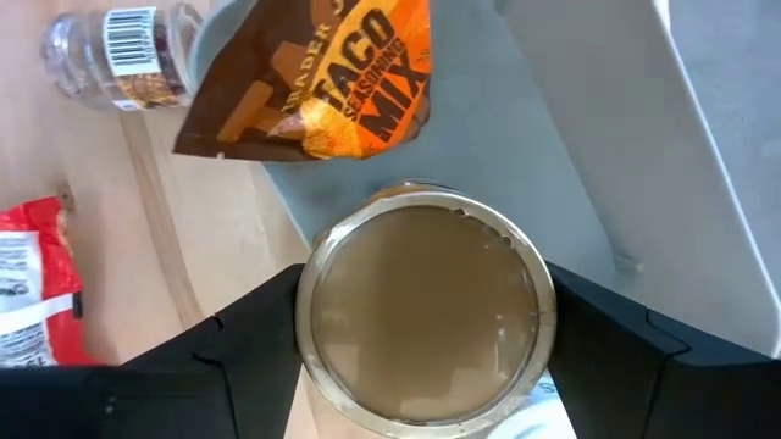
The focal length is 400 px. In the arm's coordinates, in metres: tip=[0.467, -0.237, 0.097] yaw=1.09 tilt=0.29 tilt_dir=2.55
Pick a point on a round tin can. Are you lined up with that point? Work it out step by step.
Round tin can: pixel (425, 318)
Where the gripper would land: (427, 285)
Gap right in the image ~ -0.003 m
Gap up in the image ~ -0.004 m
Image right, in the arm's axes = (cos(yaw), sin(yaw)) = (cos(1.09), sin(1.09)) = (0.462, 0.887)
Image up, in the arm's axes = (-sin(yaw), cos(yaw)) = (-0.887, 0.462)
Move = gap right * image right + gap up * image up = -0.003 * (0.462, 0.887) + (-0.004) * (-0.887, 0.462) = (0.002, -0.005) m
Target = tip + move = (0.467, -0.237) + (0.002, -0.005) = (0.469, -0.242) m
Distance to move = sqrt(0.002**2 + (-0.005)**2) = 0.005 m
Lined up (within 0.02 m)? 0.005 < 0.02, so yes
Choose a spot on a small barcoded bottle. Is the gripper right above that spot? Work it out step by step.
Small barcoded bottle: pixel (116, 55)
Where the gripper would land: (427, 285)
Gap right in the image ~ -0.114 m
Gap up in the image ~ 0.077 m
Image right, in the arm's axes = (cos(yaw), sin(yaw)) = (cos(1.09), sin(1.09)) = (0.462, 0.887)
Image up, in the arm's axes = (-sin(yaw), cos(yaw)) = (-0.887, 0.462)
Move = gap right * image right + gap up * image up = -0.114 * (0.462, 0.887) + 0.077 * (-0.887, 0.462) = (-0.121, -0.066) m
Target = tip + move = (0.467, -0.237) + (-0.121, -0.066) = (0.346, -0.303) m
Distance to move = sqrt((-0.121)**2 + (-0.066)**2) = 0.138 m
Lined up (within 0.02 m)? 0.138 >= 0.02, so no
